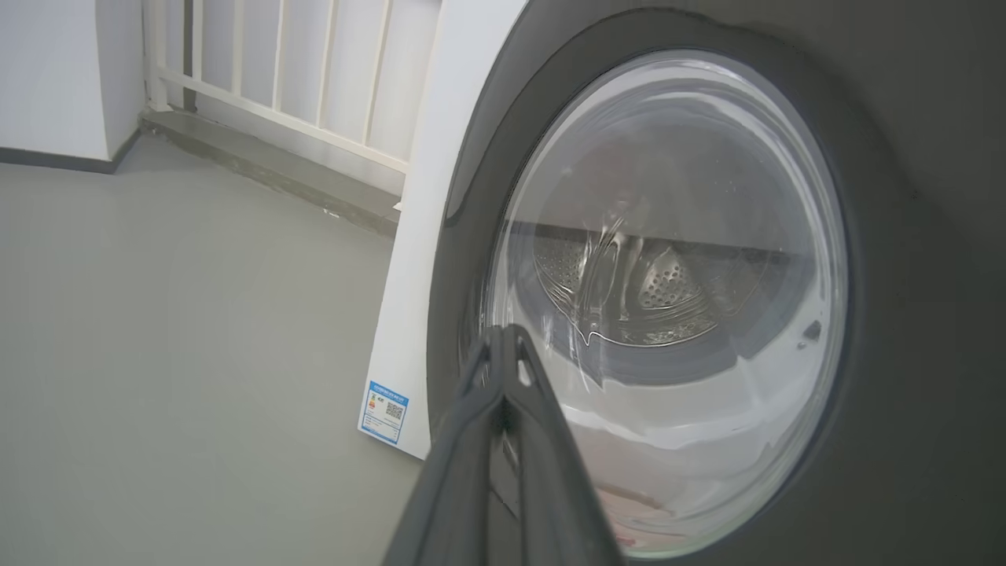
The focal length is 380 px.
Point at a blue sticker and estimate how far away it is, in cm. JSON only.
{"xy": [385, 409], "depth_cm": 60.2}
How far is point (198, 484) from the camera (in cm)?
50.3
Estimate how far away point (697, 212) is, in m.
0.431
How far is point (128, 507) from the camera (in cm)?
45.1
